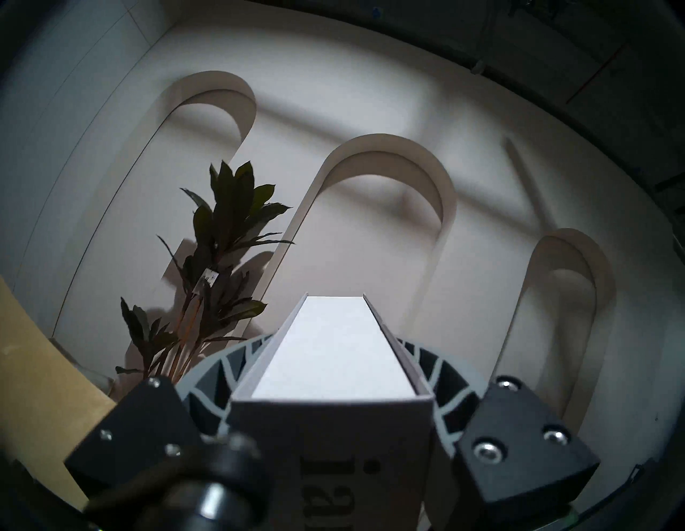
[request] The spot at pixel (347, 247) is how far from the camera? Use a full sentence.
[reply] From the lens, the spot at pixel (347, 247) is about 1.55 m away.
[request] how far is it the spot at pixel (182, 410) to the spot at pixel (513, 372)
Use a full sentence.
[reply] A straight line from the spot at pixel (182, 410) to the spot at pixel (513, 372) would be 1.88 m long.
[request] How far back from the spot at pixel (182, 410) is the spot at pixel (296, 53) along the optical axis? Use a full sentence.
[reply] In this image, the spot at pixel (296, 53) is behind the spot at pixel (182, 410) by roughly 1.53 m.
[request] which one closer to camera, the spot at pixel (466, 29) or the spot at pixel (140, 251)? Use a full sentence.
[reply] Between the spot at pixel (140, 251) and the spot at pixel (466, 29), the nearer to the camera turns out to be the spot at pixel (140, 251).
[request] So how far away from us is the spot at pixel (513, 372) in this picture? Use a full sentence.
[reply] The camera sees the spot at pixel (513, 372) at a depth of 1.43 m.
